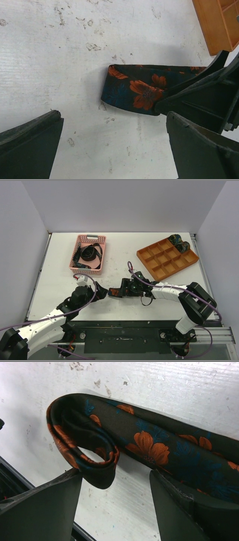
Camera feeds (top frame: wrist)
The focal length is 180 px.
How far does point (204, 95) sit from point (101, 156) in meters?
0.15

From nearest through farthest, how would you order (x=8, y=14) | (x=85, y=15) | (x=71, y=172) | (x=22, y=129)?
(x=22, y=129)
(x=8, y=14)
(x=71, y=172)
(x=85, y=15)

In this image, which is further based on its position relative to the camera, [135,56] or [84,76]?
[135,56]

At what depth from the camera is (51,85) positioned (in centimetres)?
19.7

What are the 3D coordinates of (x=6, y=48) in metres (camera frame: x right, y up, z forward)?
(-0.112, 0.041, 0.173)

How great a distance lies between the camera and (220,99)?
7.73 inches

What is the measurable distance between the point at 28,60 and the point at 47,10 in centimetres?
6.3

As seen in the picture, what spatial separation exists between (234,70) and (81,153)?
0.644 feet

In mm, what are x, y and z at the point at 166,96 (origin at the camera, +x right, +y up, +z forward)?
(64, -9, 237)

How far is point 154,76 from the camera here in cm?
27.8

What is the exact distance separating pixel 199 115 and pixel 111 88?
0.11 meters

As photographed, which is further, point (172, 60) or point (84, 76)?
point (172, 60)

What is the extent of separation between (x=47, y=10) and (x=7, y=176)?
18.1 cm

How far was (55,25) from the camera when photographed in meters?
0.20

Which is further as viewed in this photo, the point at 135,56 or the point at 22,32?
the point at 135,56

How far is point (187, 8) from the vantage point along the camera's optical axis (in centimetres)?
37.6

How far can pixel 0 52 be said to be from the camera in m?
0.17

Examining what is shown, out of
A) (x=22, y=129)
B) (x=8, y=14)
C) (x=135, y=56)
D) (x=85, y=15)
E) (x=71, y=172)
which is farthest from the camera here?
(x=135, y=56)

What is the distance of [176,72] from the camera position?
28.8 centimetres

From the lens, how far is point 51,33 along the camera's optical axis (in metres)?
0.20

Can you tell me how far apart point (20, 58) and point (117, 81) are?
0.359 ft

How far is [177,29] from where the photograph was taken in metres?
0.35

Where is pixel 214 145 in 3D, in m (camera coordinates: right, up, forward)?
(0.042, -0.024, 0.075)
